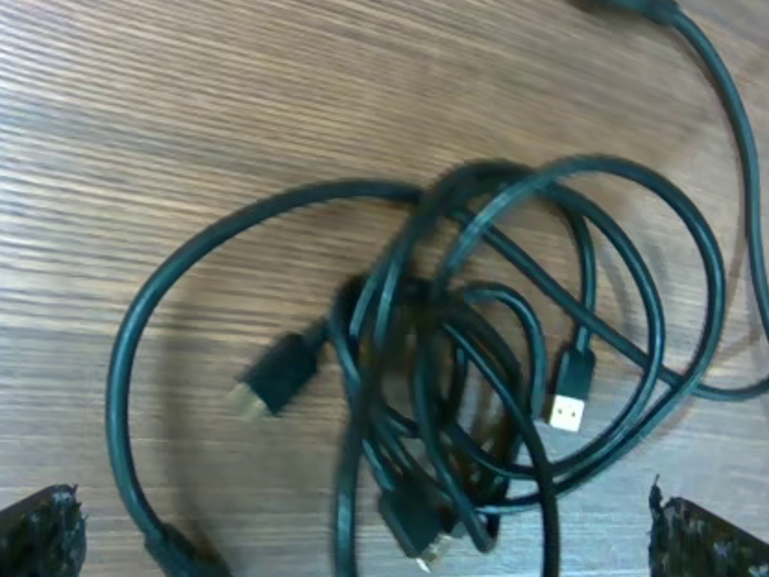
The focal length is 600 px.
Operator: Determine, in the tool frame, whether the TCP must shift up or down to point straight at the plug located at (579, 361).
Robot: down
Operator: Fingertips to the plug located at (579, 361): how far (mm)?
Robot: 152 mm
